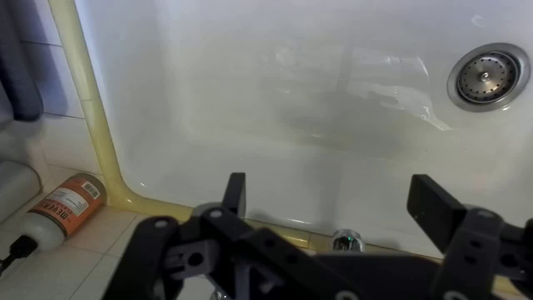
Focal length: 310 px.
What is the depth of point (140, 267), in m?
0.087
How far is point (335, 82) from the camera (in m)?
0.535
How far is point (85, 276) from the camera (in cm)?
46.7
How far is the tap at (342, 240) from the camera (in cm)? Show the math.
Real span ≈ 2.1 cm
Edges: (332, 240), (361, 240)
Span in pixels = 361 - 332 = 29 px
Depth = focal length · real span / span in pixels = 310 · 2.1 / 29 = 22.4 cm
